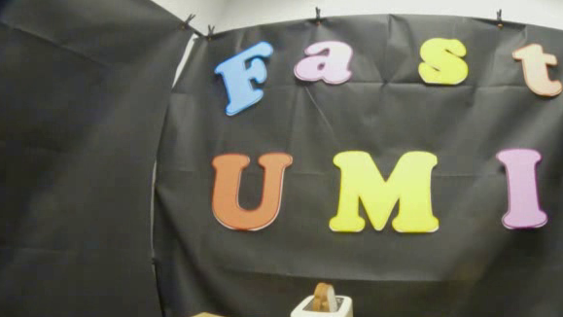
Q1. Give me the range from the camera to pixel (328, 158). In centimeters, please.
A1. 110.4 cm or so.

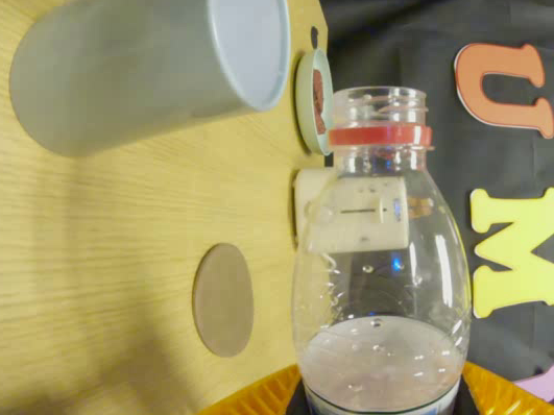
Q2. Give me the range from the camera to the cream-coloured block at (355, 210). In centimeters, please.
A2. 9.4 cm or so.

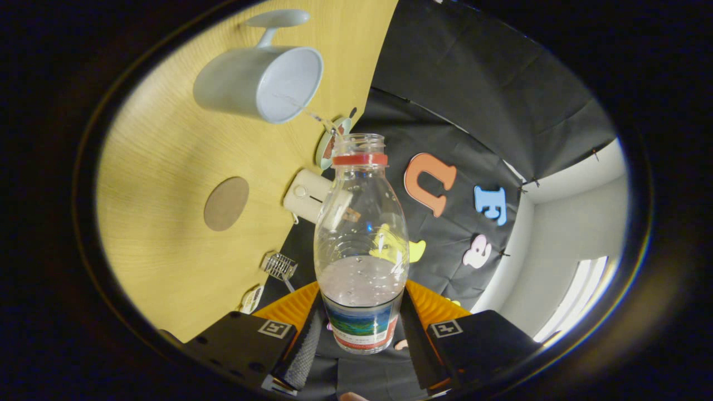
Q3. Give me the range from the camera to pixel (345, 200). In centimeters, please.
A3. 10.0 cm or so.

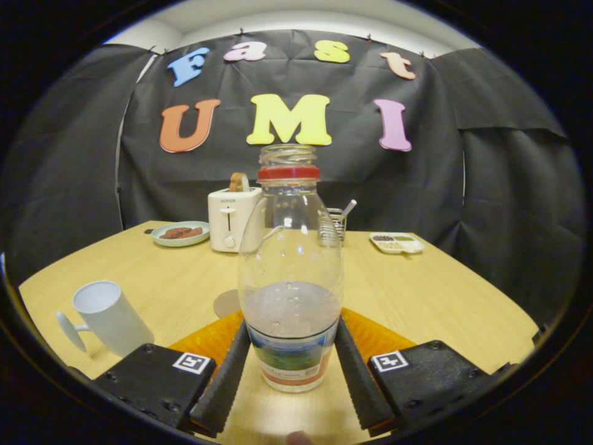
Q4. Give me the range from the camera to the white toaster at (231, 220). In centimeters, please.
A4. 45.7 cm or so.

